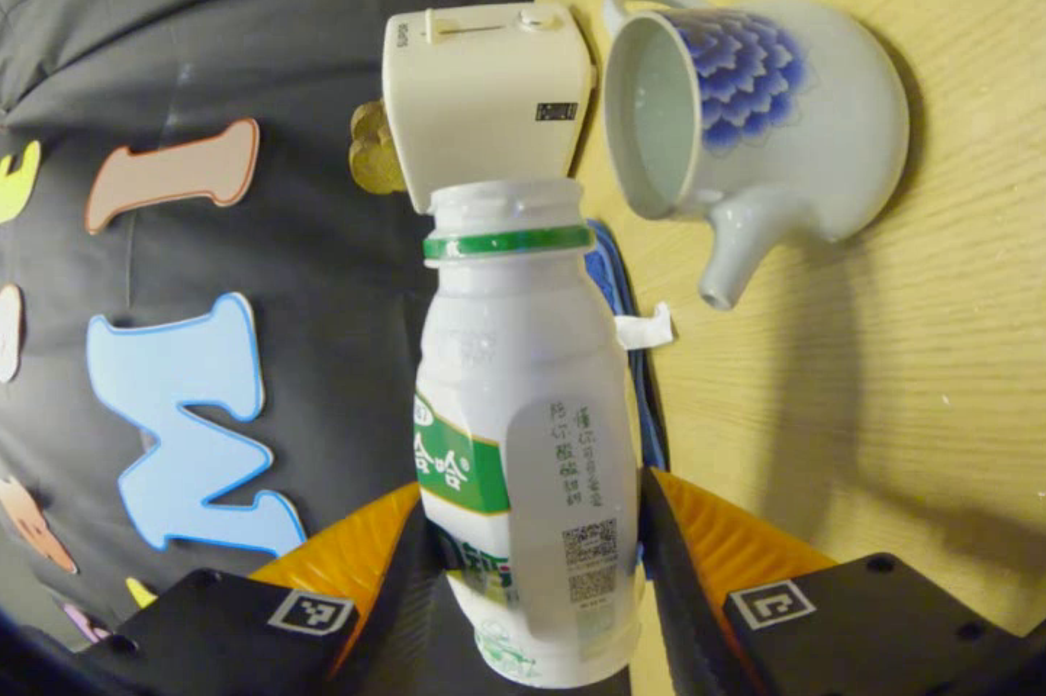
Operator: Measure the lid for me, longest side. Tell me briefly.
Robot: About 1.2 inches, I think.
